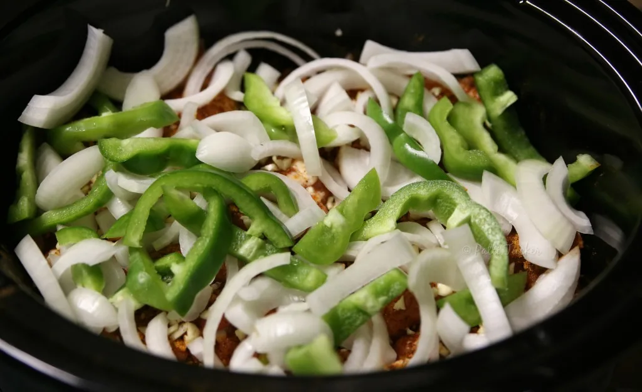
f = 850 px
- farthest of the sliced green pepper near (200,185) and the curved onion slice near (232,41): The curved onion slice
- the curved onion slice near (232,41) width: 8mm
